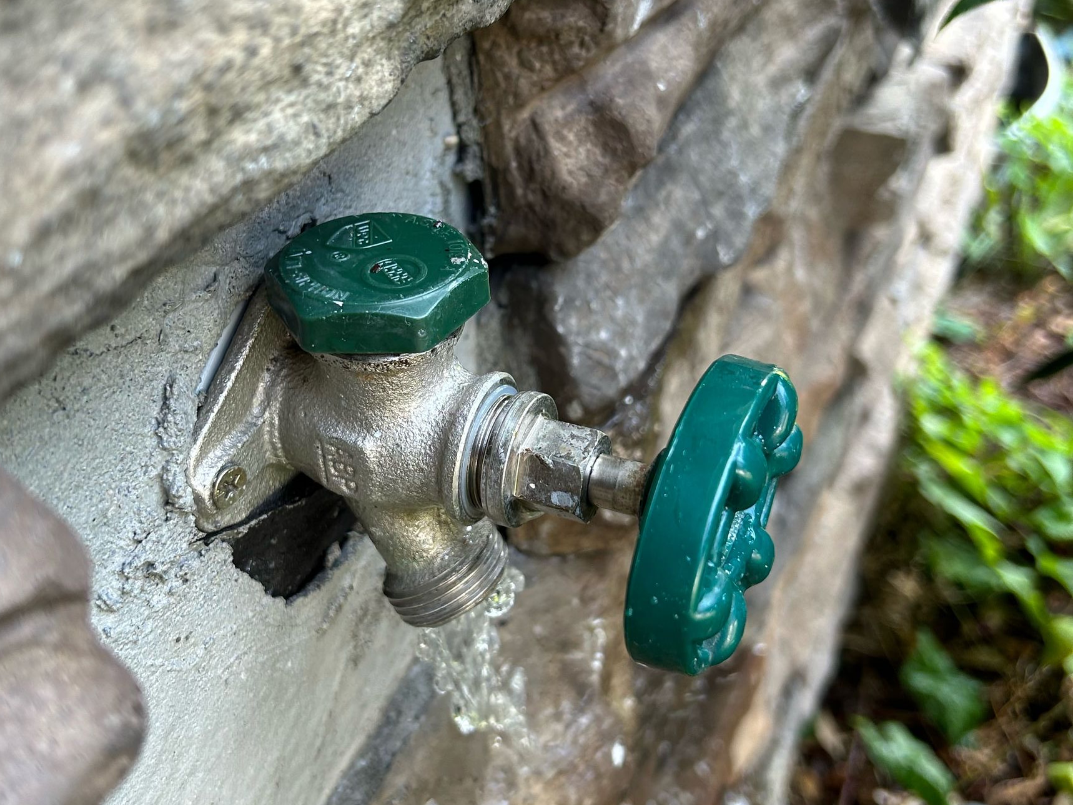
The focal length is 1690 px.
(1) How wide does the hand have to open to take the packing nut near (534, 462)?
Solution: 2.6 centimetres
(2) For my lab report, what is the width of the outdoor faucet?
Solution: 8.0 centimetres
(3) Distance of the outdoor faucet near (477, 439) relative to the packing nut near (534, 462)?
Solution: 1.3 centimetres
